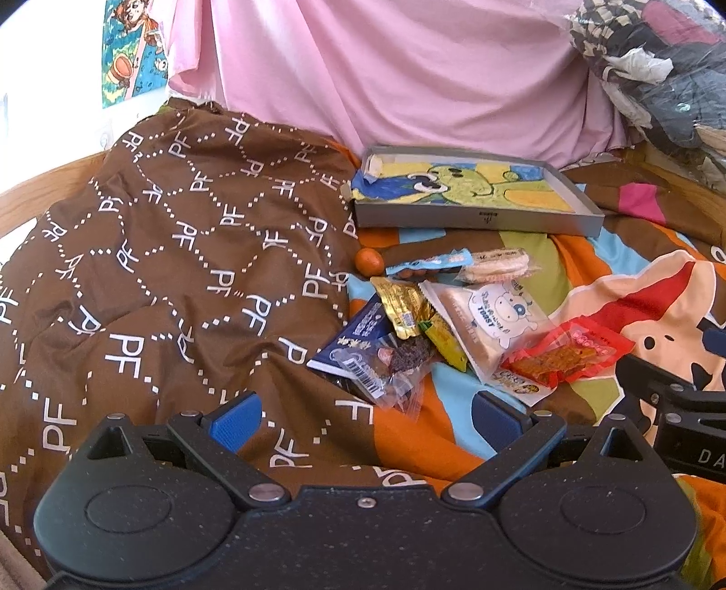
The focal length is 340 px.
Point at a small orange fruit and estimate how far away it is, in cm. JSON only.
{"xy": [369, 262], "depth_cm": 38.7}
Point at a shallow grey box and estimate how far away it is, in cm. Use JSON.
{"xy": [477, 221], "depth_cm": 40.5}
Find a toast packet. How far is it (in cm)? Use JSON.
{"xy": [492, 325], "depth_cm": 29.5}
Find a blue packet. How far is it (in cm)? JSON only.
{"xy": [356, 338], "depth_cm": 27.8}
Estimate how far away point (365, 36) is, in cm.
47.6
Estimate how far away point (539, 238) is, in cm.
40.2
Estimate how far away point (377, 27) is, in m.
0.463
